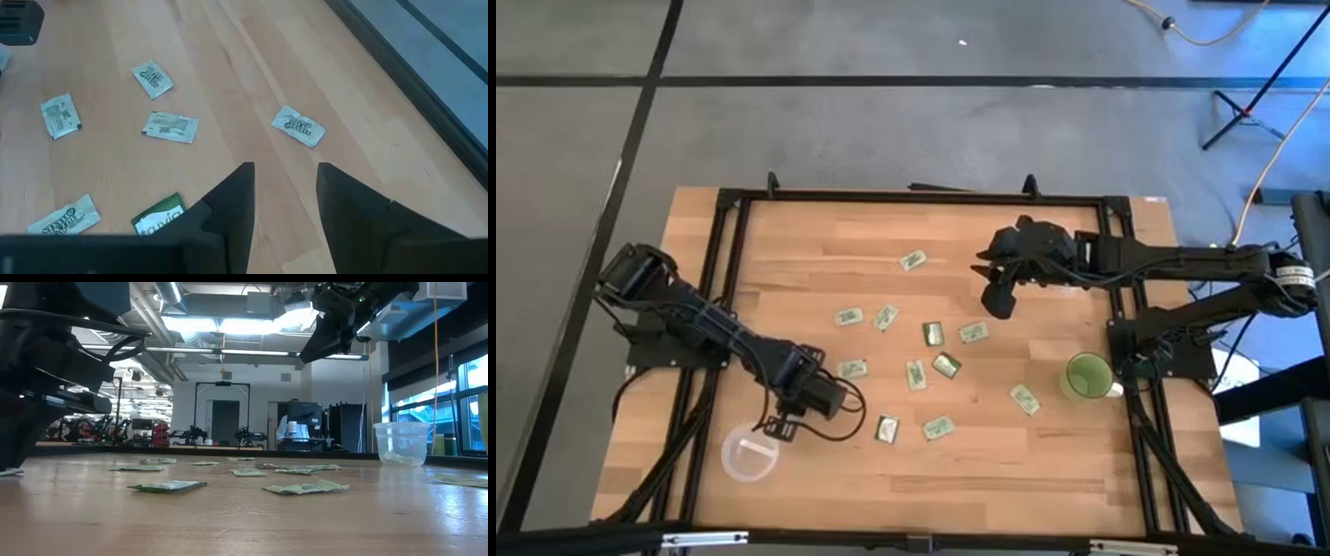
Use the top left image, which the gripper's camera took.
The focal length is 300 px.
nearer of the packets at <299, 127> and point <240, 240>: point <240, 240>
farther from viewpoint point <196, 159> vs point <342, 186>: point <196, 159>
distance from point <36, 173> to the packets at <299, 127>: 30cm
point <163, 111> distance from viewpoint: 37cm
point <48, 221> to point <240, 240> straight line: 30cm
